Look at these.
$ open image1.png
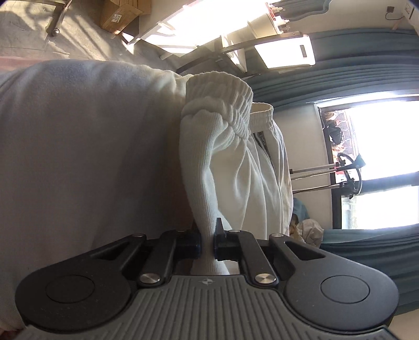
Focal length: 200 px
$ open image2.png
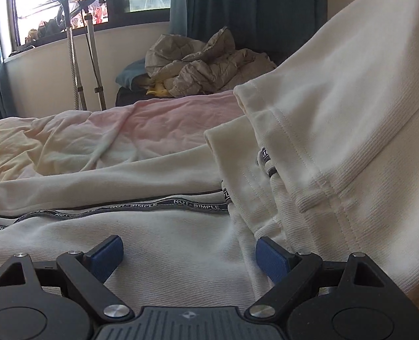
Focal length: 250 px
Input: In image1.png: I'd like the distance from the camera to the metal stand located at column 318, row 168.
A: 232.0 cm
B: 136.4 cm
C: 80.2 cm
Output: B
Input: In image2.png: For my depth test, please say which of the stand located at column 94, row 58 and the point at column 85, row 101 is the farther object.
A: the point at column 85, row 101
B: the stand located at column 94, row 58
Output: A
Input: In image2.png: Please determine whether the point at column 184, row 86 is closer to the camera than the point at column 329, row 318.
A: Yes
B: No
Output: B
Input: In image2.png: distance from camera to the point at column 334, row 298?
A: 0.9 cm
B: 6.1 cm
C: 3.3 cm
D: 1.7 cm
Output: B
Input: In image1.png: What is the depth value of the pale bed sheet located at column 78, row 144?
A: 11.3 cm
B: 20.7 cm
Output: A
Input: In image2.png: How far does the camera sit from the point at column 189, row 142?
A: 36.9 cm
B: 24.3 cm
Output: A
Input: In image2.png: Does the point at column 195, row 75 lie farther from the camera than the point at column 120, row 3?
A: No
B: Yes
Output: A
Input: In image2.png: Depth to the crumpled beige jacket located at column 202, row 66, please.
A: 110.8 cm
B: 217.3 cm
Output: A
